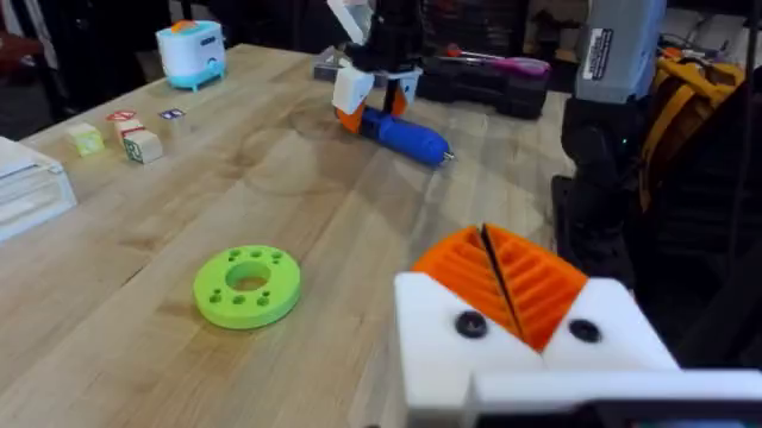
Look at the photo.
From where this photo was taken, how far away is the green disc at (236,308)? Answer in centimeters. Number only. 34.5
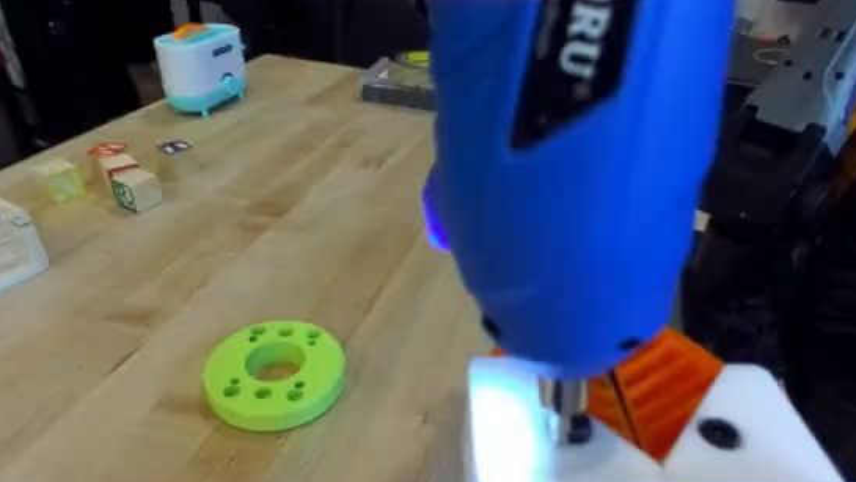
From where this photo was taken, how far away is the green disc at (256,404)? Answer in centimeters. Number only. 34.5
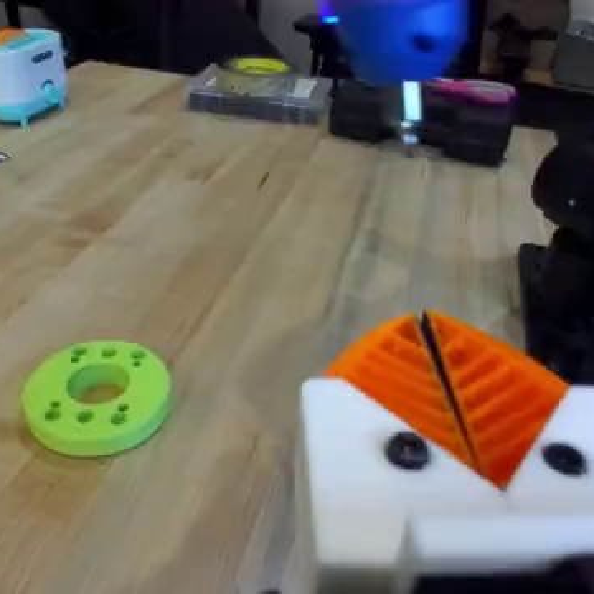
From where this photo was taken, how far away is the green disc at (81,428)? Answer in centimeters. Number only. 34.5
